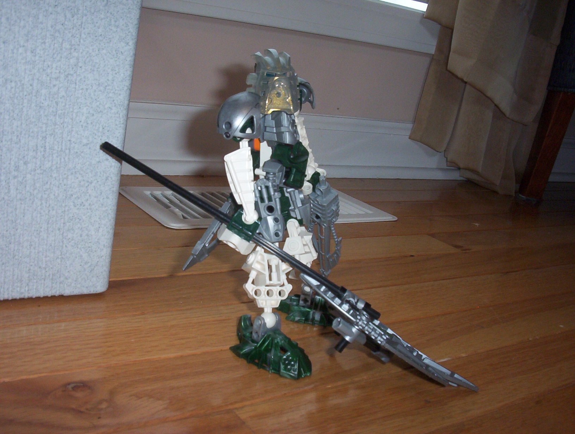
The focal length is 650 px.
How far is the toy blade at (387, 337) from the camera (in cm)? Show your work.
Edges: (301, 273), (448, 385)
Physical size ≈ 11.1 cm
Apparent size = √((448 − 301)² + (385 − 273)²) = 185 px
Depth = focal length × physical size / apparent size = 650 × 11.1 / 185 = 39.0 cm
